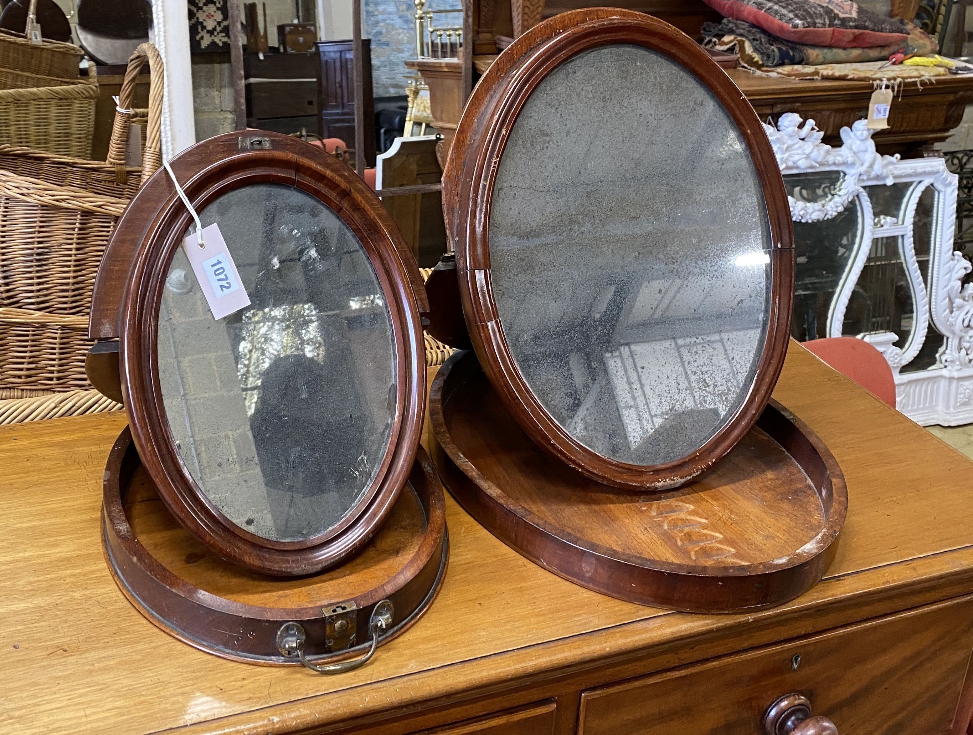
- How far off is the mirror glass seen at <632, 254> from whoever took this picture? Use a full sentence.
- The camera is separated from the mirror glass seen at <632, 254> by 103.4cm.
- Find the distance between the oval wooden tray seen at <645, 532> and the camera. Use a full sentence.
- From the lens, the oval wooden tray seen at <645, 532> is about 100.9cm away.
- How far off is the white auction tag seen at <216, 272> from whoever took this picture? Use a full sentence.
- The depth of the white auction tag seen at <216, 272> is 92.3cm.
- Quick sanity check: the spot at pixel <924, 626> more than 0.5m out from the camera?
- Yes.
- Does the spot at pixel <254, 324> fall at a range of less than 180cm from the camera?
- Yes.
